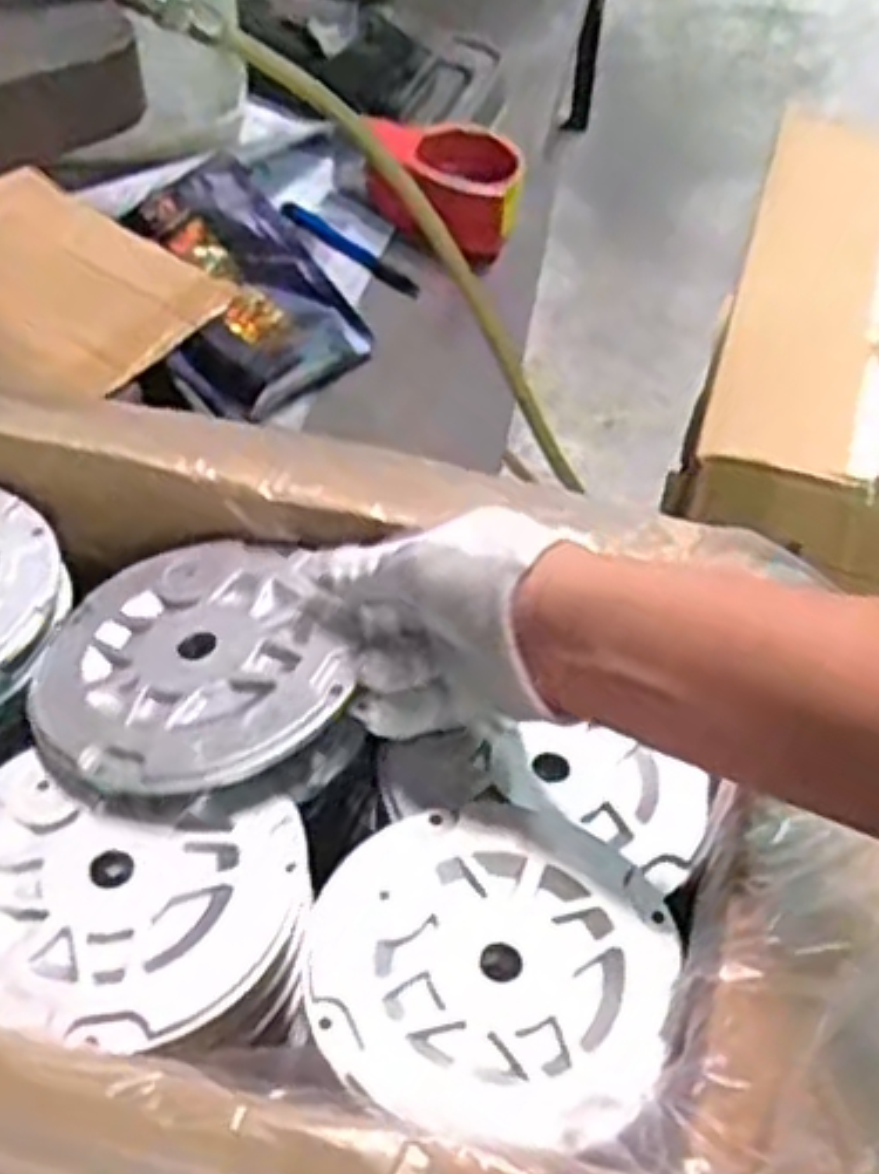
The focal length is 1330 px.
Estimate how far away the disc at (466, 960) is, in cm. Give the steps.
Endpoints: (299, 973), (681, 973)
Actual size ≈ 14.0 cm
Apparent size = 681 - 299 = 382 px
Depth = focal length · actual size / apparent size = 1330 · 14.0 / 382 = 48.7 cm
